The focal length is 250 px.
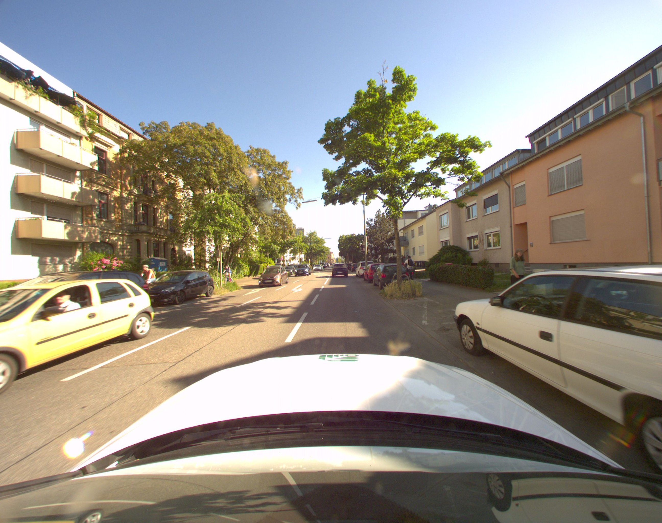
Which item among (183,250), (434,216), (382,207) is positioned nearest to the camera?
(382,207)

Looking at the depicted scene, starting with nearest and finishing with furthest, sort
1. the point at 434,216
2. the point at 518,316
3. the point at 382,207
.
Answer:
the point at 518,316, the point at 382,207, the point at 434,216

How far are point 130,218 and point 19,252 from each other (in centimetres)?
868

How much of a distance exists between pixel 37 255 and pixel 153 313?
1815 cm

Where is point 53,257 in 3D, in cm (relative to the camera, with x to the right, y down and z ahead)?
(-1940, -19, 1701)

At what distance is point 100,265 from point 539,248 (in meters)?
30.5

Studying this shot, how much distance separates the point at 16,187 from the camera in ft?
49.6

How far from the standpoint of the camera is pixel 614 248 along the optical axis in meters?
12.1

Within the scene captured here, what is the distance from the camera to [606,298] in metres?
2.33

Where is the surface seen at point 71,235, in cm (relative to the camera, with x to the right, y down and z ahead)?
(-1782, -164, 1673)

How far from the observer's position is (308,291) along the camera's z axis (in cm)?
1396

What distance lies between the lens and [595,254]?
42.6ft

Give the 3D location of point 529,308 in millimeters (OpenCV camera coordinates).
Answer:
(2181, 538, 2783)

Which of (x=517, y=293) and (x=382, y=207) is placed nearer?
(x=517, y=293)

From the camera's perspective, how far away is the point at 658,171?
1030 cm

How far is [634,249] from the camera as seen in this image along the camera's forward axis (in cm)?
1131

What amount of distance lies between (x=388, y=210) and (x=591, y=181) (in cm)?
1157

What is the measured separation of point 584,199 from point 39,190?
104 ft

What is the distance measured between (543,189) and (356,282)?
45.4 feet

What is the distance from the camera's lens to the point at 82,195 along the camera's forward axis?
17538 mm

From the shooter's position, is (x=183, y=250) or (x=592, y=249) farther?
(x=183, y=250)

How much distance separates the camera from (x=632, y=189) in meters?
11.3

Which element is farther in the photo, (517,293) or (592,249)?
(592,249)
